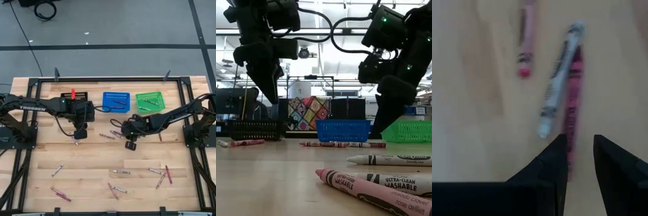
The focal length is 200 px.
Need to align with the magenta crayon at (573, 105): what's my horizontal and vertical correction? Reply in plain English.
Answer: You point straight at the magenta crayon at (573, 105) after moving 0.4 cm to the left and 1.2 cm up.
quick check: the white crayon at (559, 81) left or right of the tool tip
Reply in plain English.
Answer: In the photo, the white crayon at (559, 81) is found to the left of the gripper.
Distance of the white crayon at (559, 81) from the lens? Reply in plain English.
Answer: The white crayon at (559, 81) sits 13.0 cm from the camera.
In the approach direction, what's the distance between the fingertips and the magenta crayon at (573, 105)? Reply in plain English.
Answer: The magenta crayon at (573, 105) lies ahead of the gripper tips, along the gripper axis, by 2.7 cm.
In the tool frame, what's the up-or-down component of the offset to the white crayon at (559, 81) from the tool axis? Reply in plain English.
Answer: In the wrist view, the vertical jog that puts the tool tip in line with the white crayon at (559, 81) is 2.7 cm up.
